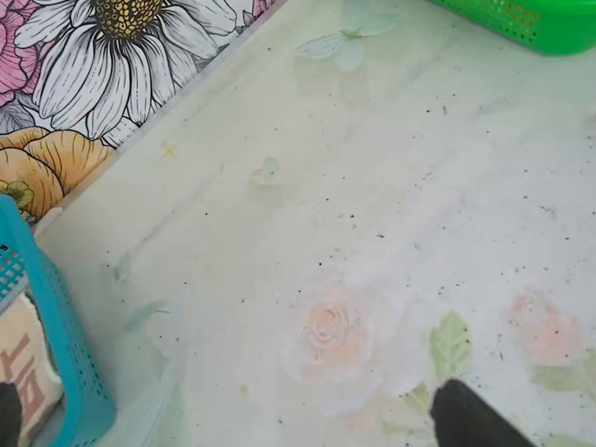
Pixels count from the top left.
The surface at [340, 127] is how far from the surface at [288, 255], in cm?
Answer: Roughly 13.9 cm in a straight line.
20 cm — is the surface at [562, 174] closer than that to the camera? True or false?
Answer: false
Range to the surface at [149, 18], in cm?
Answer: Approximately 47.1 cm.
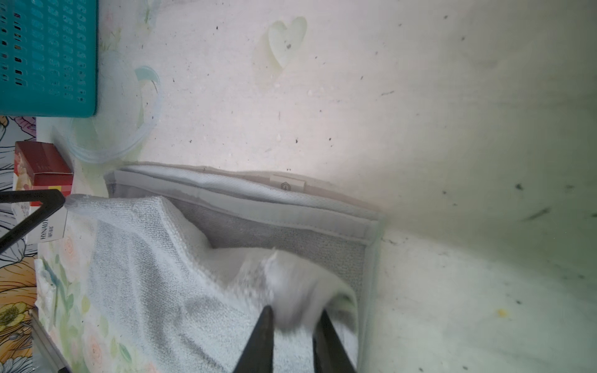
The surface at [513, 211] is how far from the surface at [314, 187], in cm?
Answer: Roughly 10.8 cm in a straight line.
30 cm — is the surface at [341, 94] closer than that to the camera? True or false?
Answer: true
Range to the surface at [431, 151], in cm?
Answer: Approximately 12.1 cm.
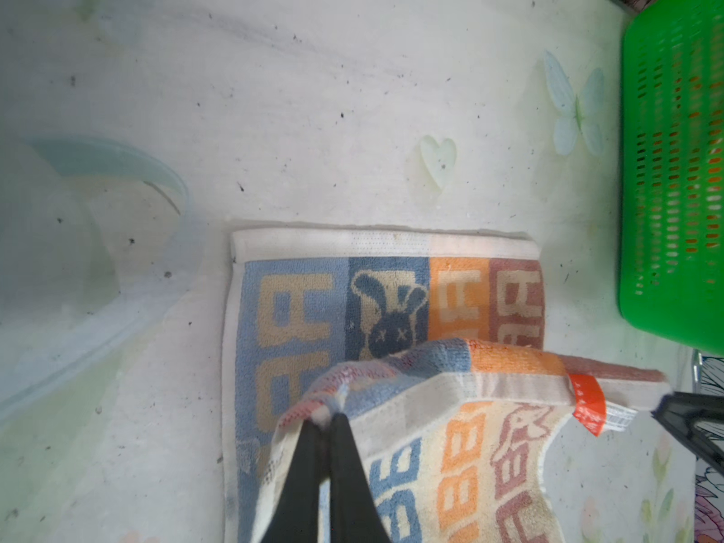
The surface at [37, 182] is how far from the surface at [346, 422], in cm?
Answer: Roughly 14.0 cm in a straight line.
20 cm — is the surface at [346, 422] closer than that to the camera? True or false?
Answer: true
Range to the surface at [507, 222], in cm?
Answer: Approximately 25.8 cm.
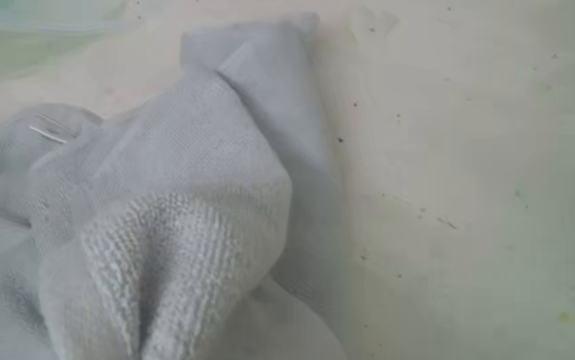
The surface at [471, 103] is how far from the surface at [441, 100], in cm?
Answer: Roughly 1.6 cm in a straight line.
20 cm — is the surface at [471, 103] closer than that to the camera? True or false?
Answer: false
Range to the surface at [225, 3], in cm?
Answer: Approximately 38.6 cm.
